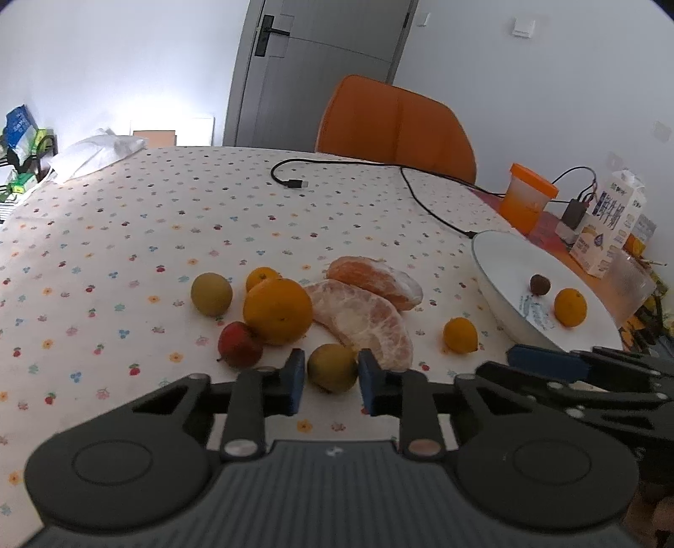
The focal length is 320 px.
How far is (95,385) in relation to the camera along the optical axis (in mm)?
123

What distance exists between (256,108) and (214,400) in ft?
5.428

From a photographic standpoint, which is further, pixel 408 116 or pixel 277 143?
pixel 277 143

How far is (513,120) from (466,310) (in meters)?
1.030

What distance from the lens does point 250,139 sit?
151.3 cm

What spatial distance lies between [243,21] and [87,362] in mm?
1641

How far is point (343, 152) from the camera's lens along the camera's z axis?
65.9 centimetres

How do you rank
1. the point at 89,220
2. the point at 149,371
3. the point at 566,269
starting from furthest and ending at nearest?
the point at 566,269 → the point at 89,220 → the point at 149,371

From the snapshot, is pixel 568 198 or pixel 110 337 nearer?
pixel 110 337

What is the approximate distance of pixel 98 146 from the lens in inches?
11.23

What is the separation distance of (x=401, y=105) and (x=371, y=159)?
193mm

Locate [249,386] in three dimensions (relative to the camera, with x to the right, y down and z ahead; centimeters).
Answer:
(-2.6, 3.2, 8.9)

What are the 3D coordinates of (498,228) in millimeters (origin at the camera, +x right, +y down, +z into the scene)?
(264, -85, 448)

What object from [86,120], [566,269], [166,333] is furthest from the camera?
[86,120]

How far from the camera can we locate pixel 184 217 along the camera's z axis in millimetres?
260

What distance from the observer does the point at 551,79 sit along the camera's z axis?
2.280ft

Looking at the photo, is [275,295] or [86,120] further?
[86,120]

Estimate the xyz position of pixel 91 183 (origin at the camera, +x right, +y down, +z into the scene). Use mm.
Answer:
(-281, -113, 270)

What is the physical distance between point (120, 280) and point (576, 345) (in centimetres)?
41.1

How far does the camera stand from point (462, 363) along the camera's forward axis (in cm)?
20.4

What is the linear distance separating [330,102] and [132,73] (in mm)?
1226

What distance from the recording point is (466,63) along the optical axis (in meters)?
1.027

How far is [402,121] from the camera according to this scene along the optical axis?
0.742m
